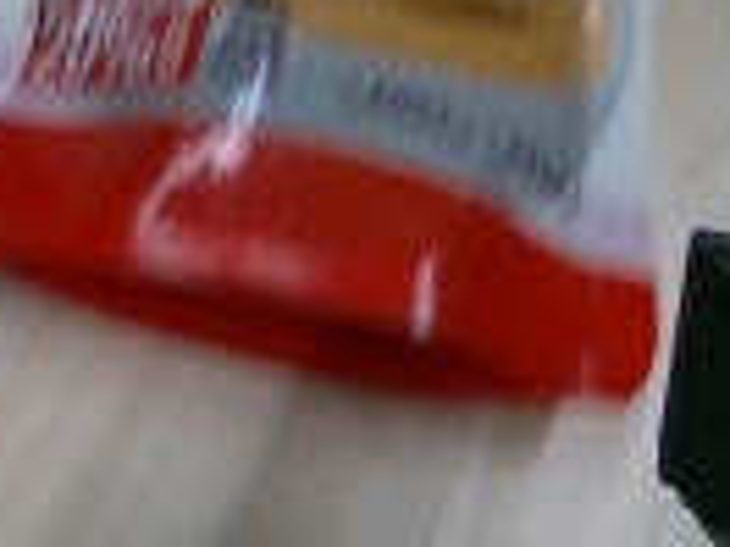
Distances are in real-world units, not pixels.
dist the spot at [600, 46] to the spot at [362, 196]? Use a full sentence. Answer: The actual distance between the spot at [600, 46] and the spot at [362, 196] is close to 5.4 cm.
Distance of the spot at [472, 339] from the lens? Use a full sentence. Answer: Along the camera's viewing axis, the spot at [472, 339] is 13.7 cm out.
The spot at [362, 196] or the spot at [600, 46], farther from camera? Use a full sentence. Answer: Between the spot at [362, 196] and the spot at [600, 46], the one lying at greater depth is the spot at [600, 46].
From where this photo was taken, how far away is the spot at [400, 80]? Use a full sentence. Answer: In this image, the depth of the spot at [400, 80] is roughly 14.6 cm.
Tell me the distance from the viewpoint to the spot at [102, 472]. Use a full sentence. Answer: The distance from the camera to the spot at [102, 472] comes out to 13.7 cm.
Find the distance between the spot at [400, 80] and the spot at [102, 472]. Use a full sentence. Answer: distance from the spot at [400, 80] to the spot at [102, 472] is roughly 5.9 cm
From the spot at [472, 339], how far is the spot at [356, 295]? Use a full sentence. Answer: The actual distance between the spot at [472, 339] and the spot at [356, 295] is close to 1.4 cm.
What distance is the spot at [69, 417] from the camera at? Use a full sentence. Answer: As far as I can tell, the spot at [69, 417] is 13.8 cm from the camera.
